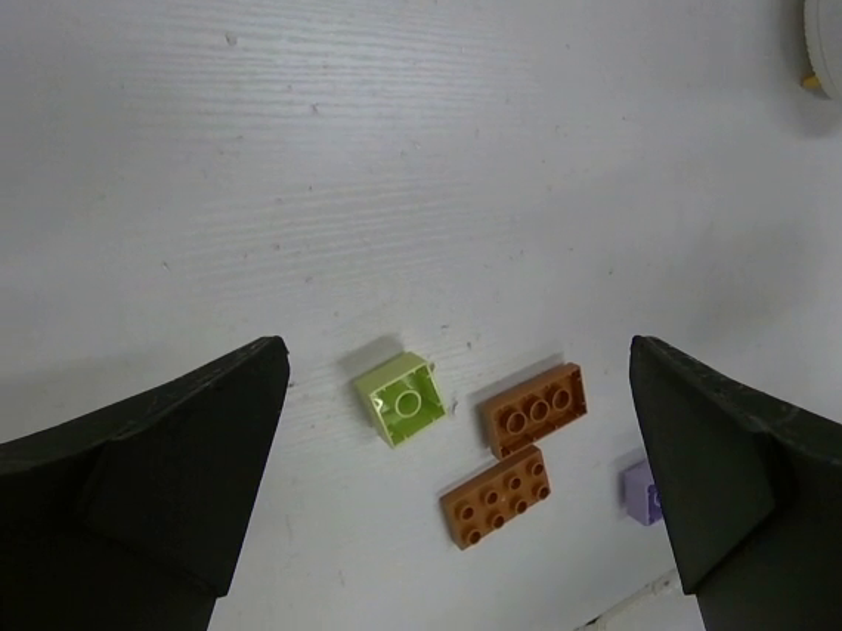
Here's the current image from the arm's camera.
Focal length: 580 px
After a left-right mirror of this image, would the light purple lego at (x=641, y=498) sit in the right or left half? left
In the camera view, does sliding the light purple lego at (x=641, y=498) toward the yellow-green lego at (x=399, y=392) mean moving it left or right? left
